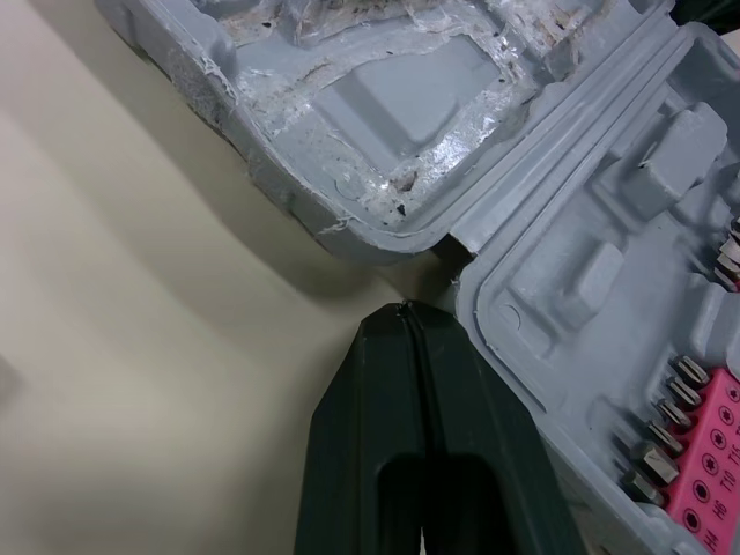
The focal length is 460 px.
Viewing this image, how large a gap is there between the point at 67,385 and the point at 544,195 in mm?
112

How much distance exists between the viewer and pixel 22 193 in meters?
0.089

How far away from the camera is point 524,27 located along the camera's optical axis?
0.519ft

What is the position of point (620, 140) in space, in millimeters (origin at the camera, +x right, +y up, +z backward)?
(79, 45, -142)

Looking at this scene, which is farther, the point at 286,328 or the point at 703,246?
the point at 703,246

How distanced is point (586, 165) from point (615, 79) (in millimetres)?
51

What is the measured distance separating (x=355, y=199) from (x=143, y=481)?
72 millimetres

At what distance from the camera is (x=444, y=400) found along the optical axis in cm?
6.4

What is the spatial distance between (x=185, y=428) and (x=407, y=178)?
0.077 m

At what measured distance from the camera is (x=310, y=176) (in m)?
0.106

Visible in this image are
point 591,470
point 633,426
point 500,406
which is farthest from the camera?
point 633,426

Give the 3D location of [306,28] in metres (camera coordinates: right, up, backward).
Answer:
(-0.017, 0.067, -0.119)

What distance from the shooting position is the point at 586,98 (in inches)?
5.56

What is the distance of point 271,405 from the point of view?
93 mm

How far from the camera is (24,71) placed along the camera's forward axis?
3.84 inches

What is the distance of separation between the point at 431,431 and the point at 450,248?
0.168 feet

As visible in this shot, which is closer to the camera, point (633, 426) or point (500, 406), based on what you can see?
point (500, 406)

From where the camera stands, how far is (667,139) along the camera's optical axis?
151 mm

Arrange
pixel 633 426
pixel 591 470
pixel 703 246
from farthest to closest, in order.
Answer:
pixel 703 246
pixel 633 426
pixel 591 470

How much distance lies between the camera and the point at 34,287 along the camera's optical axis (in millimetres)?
85

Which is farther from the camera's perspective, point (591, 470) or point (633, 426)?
point (633, 426)

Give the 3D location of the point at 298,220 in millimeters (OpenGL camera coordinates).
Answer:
(-17, 14, -107)
